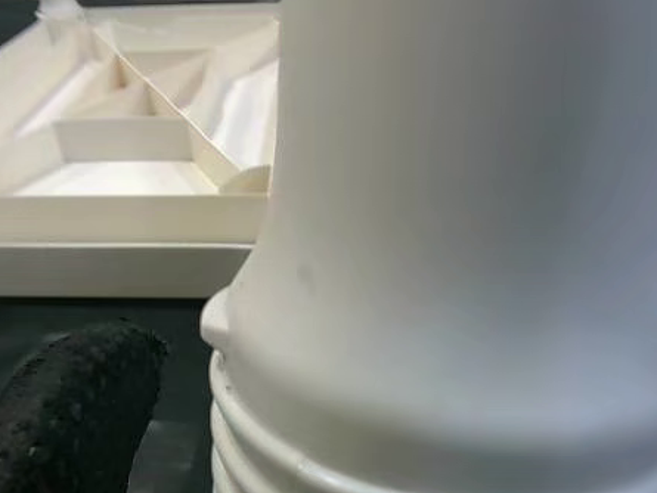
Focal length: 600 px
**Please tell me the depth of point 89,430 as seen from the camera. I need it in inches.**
3 in

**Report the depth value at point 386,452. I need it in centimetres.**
6 cm

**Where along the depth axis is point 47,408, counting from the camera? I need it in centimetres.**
6 cm

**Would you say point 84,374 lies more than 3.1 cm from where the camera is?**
Yes

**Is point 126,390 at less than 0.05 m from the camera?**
No

